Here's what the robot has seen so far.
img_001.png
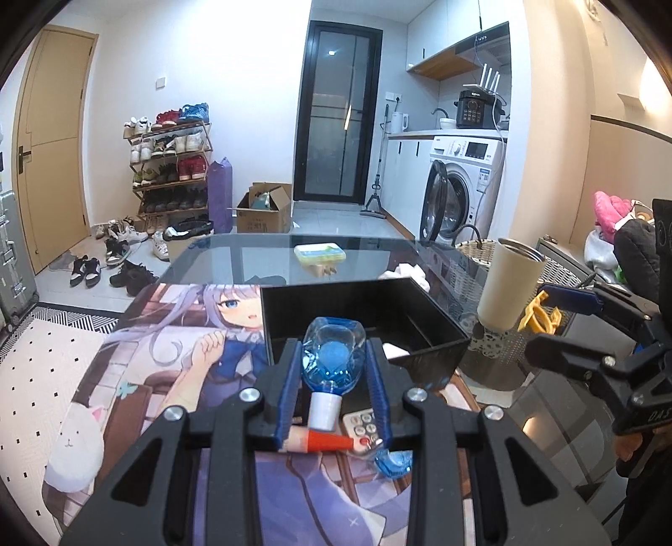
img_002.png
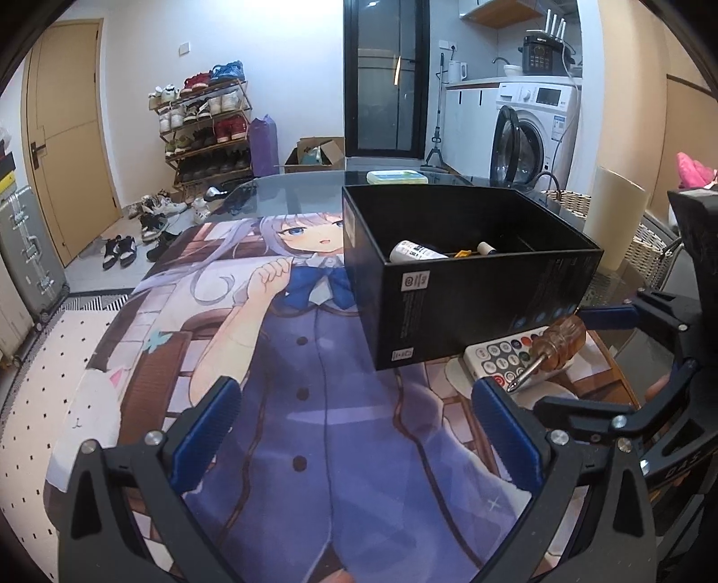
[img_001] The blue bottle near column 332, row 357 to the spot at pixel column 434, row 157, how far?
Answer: Close to 155.4 centimetres.
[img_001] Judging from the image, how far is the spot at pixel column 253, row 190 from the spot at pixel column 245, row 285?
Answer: Around 151.2 centimetres.
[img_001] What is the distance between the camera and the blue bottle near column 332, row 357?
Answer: Looks like 11.1 centimetres.
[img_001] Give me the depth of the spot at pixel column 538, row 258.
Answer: 28.8 centimetres, roughly.
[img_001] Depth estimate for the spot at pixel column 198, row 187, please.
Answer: The spot at pixel column 198, row 187 sits about 170.4 centimetres away.
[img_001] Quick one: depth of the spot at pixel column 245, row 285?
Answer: It's roughly 39.2 centimetres from the lens.
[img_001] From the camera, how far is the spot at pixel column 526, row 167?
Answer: Approximately 72.3 centimetres.
